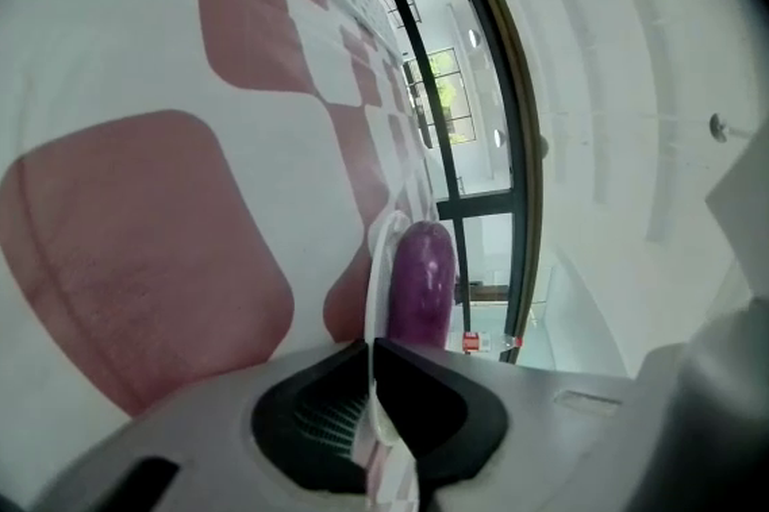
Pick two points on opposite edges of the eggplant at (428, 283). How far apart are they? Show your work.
Actual size ≈ 4.4 cm
Endpoints: (390, 279), (455, 287)
Size in pixels = √((455 - 390)² + (287 - 279)²) = 65 px
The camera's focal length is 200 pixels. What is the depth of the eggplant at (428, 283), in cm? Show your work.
Depth = focal length · actual size / size in pixels = 200 · 4.4 / 65 = 13.5 cm
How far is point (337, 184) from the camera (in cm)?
11.3
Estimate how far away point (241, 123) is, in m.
0.061
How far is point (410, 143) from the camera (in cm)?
29.1
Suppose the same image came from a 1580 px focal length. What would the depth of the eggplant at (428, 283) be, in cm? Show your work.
Depth = focal length · actual size / size in pixels = 1580 · 4.4 / 65 = 107.0 cm
